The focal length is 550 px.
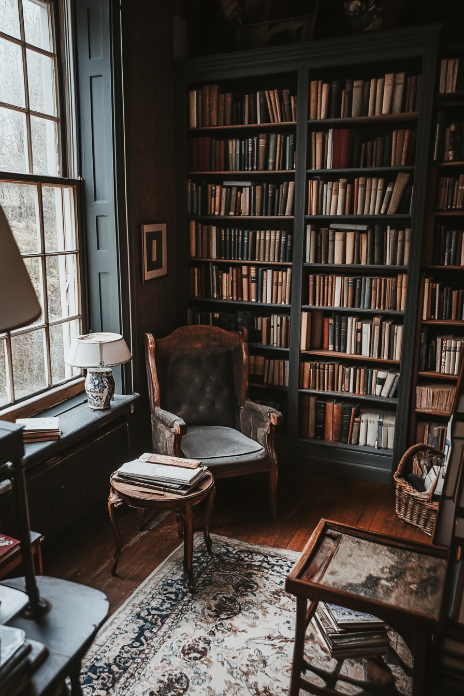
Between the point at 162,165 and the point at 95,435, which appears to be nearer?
the point at 95,435

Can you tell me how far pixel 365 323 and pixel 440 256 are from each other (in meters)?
0.64

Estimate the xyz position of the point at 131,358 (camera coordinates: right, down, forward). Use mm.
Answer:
(-602, 63, 3268)

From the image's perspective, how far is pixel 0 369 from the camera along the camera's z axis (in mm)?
2748

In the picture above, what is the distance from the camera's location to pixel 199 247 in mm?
4059

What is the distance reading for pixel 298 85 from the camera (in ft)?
11.6

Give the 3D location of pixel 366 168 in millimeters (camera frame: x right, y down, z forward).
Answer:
(869, -1159, 3520)

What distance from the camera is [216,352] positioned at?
3732 millimetres

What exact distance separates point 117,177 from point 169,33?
4.09 ft

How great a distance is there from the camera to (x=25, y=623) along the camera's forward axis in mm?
1366

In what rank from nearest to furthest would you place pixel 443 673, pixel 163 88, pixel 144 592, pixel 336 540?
1. pixel 443 673
2. pixel 336 540
3. pixel 144 592
4. pixel 163 88

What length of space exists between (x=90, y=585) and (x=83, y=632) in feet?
4.79

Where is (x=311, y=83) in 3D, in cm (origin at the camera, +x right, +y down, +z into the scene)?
(51, -170, 352)

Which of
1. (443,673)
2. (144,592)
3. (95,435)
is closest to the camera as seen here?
(443,673)

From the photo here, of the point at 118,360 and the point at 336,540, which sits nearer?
the point at 336,540

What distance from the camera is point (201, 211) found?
403 centimetres

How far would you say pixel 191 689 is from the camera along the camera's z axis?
2.07m

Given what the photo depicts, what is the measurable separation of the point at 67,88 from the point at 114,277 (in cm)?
110

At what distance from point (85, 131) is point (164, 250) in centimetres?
94

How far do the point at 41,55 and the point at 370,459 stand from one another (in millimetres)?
3207

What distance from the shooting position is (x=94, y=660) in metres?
2.20

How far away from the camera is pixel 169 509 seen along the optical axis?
2.56m

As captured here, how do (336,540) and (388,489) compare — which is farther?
(388,489)
